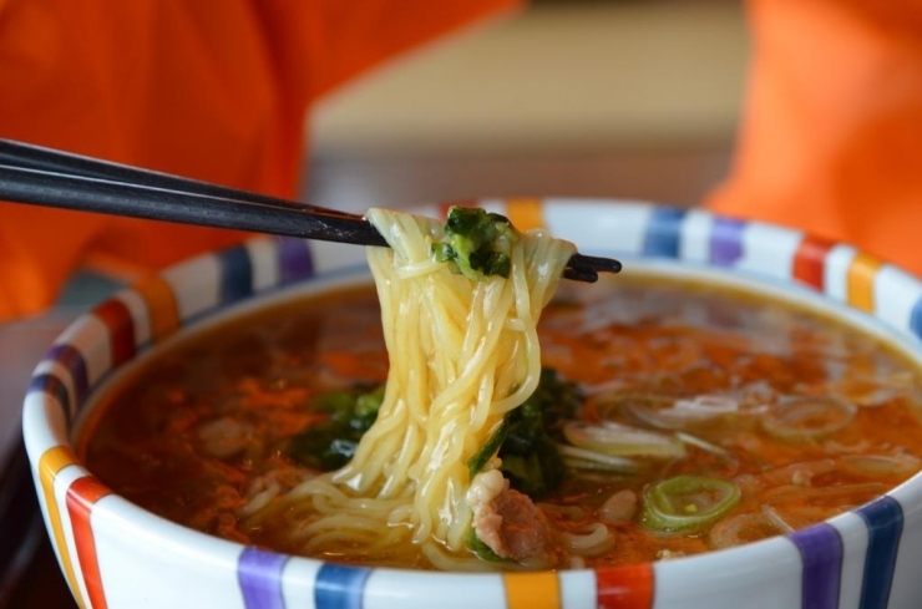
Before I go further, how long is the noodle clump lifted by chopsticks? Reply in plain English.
The length of the noodle clump lifted by chopsticks is about 78 mm.
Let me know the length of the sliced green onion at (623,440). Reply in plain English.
The real-world length of the sliced green onion at (623,440) comes to approximately 29 mm.
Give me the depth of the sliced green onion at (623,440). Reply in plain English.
From the lens, the sliced green onion at (623,440) is about 413 mm away.
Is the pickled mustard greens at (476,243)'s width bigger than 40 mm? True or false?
False.
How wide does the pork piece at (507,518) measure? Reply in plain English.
Edge to edge, the pork piece at (507,518) spans 13 mm.
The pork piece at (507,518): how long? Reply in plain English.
In real life, the pork piece at (507,518) is about 22 mm long.
